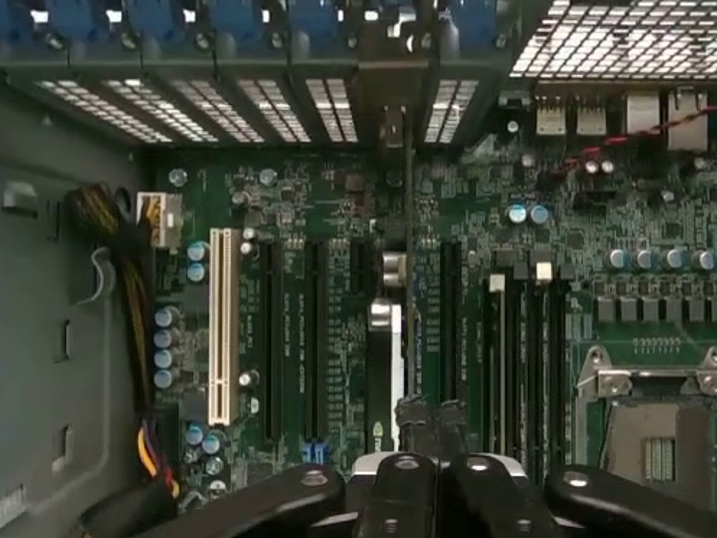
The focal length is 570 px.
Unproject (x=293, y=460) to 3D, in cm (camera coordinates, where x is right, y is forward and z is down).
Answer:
(-2.9, 26.4, 8.7)

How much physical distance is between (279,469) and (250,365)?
49mm

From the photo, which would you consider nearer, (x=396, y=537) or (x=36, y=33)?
(x=396, y=537)

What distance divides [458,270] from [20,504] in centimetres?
18.3

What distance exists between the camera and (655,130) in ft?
0.746

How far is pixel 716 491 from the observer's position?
25.1 centimetres

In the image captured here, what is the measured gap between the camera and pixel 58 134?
0.204m

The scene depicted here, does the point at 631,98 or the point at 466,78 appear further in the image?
the point at 631,98

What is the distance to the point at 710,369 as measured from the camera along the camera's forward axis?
0.252m

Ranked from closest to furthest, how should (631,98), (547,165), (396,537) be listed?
(396,537)
(631,98)
(547,165)

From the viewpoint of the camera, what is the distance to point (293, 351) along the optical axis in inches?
10.38

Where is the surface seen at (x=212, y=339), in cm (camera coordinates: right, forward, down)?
(-6.3, 25.2, 3.1)

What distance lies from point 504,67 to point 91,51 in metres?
0.114

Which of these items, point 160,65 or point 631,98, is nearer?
point 160,65

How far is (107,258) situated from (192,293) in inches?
1.76

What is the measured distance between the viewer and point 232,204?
0.872 ft

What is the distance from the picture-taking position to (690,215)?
25.4 cm

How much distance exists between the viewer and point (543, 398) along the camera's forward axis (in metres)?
0.255

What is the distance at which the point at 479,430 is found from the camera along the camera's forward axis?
10.12 inches

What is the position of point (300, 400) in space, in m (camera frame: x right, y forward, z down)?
(-0.026, 0.263, 0.060)

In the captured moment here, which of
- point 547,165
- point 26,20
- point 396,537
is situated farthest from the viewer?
point 547,165

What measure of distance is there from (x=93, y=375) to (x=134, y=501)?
5.3 cm

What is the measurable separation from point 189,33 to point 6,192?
0.256ft
